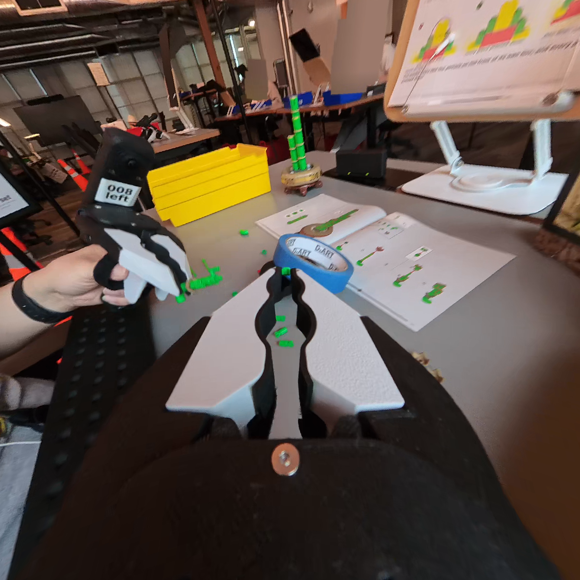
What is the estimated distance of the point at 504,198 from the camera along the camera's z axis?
388 mm

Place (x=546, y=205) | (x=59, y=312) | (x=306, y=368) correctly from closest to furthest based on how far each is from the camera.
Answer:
1. (x=306, y=368)
2. (x=59, y=312)
3. (x=546, y=205)

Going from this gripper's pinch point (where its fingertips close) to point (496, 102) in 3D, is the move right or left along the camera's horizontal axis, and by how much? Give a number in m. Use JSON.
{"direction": "right", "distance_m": 0.258}

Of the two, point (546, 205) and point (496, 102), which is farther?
point (546, 205)

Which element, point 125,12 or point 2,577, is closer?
point 2,577

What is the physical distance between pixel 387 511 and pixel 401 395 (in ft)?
0.09

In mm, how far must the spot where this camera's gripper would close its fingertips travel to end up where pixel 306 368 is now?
88

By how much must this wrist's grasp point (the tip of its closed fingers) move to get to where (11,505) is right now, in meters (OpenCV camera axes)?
(-0.217, 0.182, 0.038)

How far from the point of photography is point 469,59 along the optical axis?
1.084ft

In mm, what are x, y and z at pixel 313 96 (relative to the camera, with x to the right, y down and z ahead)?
(260, -2153, 2704)

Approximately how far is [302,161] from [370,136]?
2.23m

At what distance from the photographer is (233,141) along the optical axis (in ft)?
15.54

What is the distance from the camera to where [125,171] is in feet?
0.85

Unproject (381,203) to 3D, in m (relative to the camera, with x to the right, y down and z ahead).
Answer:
(0.177, -0.168, 0.470)

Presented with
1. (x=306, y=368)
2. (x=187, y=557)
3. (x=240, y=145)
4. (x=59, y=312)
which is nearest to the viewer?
(x=187, y=557)

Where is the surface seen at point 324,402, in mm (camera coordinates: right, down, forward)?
(10, 32, 69)

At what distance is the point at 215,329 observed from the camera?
8.9 cm

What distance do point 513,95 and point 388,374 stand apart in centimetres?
41.6

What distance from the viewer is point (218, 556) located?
0.127 feet

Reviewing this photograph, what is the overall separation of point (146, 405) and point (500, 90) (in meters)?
0.48

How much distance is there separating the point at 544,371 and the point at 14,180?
1156mm

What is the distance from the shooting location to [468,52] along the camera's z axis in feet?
1.08

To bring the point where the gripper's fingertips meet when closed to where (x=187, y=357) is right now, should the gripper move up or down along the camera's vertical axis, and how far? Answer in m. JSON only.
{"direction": "down", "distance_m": 0.035}

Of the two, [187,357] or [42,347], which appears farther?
[42,347]

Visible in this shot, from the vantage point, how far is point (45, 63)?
499.5 cm

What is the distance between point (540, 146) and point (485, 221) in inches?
4.86

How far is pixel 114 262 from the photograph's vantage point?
0.768 feet
